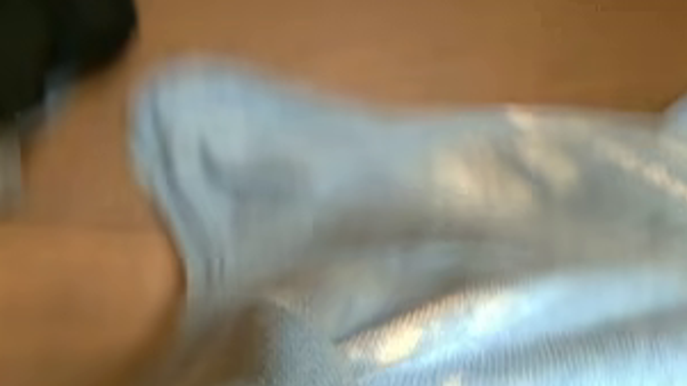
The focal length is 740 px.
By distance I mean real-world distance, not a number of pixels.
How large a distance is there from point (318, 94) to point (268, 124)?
0.041 meters

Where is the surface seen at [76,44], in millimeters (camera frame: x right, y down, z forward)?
(-136, -76, 370)

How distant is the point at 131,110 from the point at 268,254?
0.124 m

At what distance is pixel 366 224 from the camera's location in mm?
472

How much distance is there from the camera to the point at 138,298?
1.439ft

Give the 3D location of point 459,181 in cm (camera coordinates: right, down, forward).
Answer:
(7.6, -0.8, 49.3)

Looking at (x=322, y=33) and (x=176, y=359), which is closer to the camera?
(x=176, y=359)

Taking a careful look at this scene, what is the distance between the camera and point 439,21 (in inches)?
20.30

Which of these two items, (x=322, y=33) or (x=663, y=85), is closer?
(x=322, y=33)

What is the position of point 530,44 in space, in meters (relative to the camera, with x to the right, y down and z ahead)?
(0.133, -0.106, 0.528)

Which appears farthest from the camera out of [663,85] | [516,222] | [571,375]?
[663,85]

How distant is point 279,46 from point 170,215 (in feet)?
0.434

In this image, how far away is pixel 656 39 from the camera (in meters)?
0.552

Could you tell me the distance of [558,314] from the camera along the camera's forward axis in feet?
1.539

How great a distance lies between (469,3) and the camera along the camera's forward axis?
523mm

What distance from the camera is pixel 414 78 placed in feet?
1.651

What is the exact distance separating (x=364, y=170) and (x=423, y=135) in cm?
4.8

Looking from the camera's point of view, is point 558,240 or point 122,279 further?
point 558,240

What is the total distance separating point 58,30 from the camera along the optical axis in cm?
35.6

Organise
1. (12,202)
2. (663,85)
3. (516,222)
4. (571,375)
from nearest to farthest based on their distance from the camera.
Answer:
(12,202) → (571,375) → (516,222) → (663,85)

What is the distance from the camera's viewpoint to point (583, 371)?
1.525ft

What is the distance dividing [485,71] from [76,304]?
30.7 centimetres

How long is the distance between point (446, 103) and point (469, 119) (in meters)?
0.019
